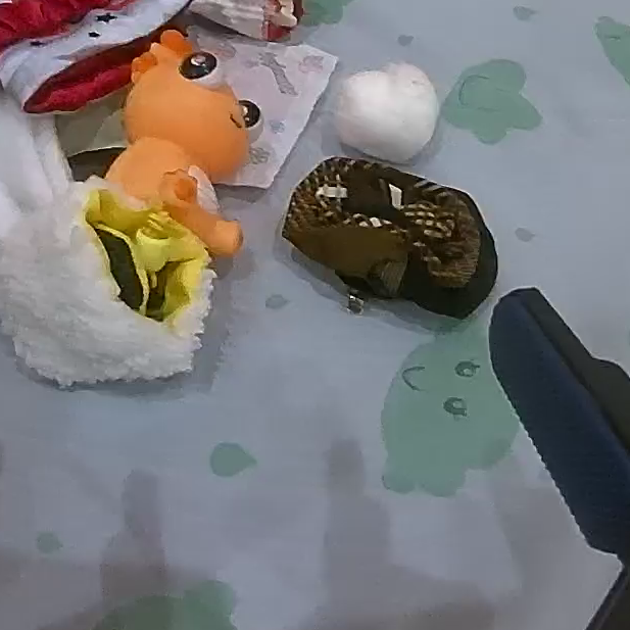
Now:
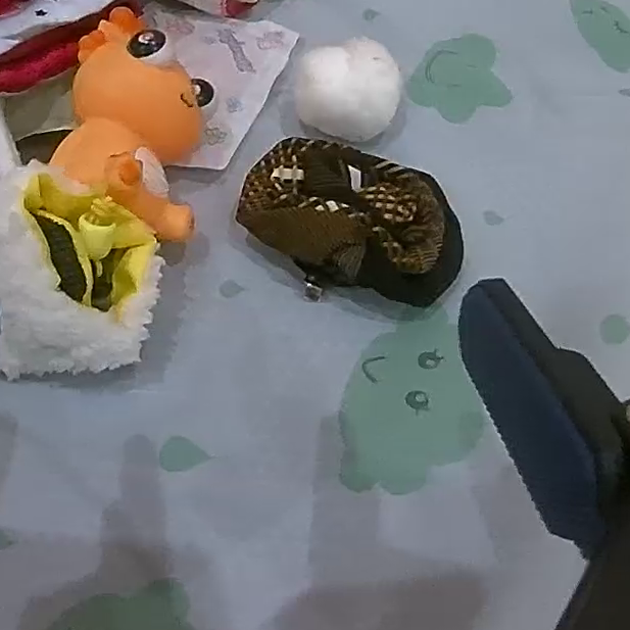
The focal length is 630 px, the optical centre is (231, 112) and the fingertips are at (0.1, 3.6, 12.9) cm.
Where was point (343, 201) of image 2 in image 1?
[386, 218]
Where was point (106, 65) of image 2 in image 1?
[159, 86]
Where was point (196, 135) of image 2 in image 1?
[242, 154]
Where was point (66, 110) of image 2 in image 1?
[116, 129]
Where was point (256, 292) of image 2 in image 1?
[301, 304]
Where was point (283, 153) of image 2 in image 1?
[327, 172]
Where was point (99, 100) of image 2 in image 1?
[152, 120]
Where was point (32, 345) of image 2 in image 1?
[89, 354]
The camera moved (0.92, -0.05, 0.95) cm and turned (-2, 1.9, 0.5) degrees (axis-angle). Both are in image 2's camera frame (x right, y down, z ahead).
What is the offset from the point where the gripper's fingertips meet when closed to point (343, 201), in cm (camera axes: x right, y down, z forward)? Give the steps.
Match in image 1: (386, 218)
Lens distortion: too large to triangulate
Depth by eye ~ 20.2 cm
Right of the camera = (x - centre x) * depth / focal length = (343 - 231) * 20.2 / 630 = 3.6 cm
Down from the camera = (y - centre y) * depth / focal length = (201 - 112) * 20.2 / 630 = 2.9 cm
Offset = (right, down, depth) - fingertips = (3.6, 2.9, 20.2) - (0.1, 3.6, 12.9) = (3.5, -0.7, 7.3) cm
Between the fingers? no
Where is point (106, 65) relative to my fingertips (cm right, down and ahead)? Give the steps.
Match in image 1: (159, 86)
Lens distortion: small
Corrected for the turn = (159, 86) rotated by (2, -1.9, -0.5) degrees = (137, 64)
Disparity in x = 137 - 106 = 31 px
Pixels from centre = 137 - 231 = -94 px
Depth = (focal length * move right - pixels from centre * move ahead) / disparity = (630 * 0.92 - (-94) * 0.95) / 31 = (579.6 - (-89.3)) / 31 = 668.9 / 31 = 21.6 cm
Right of the camera = (x - centre x) * depth / focal length = (106 - 231) * 21.6 / 630 = -4.3 cm
Down from the camera = (y - centre y) * depth / focal length = (65 - 112) * 21.6 / 630 = -1.6 cm
Offset = (right, down, depth) - fingertips = (-4.3, -1.6, 21.6) - (0.1, 3.6, 12.9) = (-4.4, -5.2, 8.7) cm
Between the fingers? no
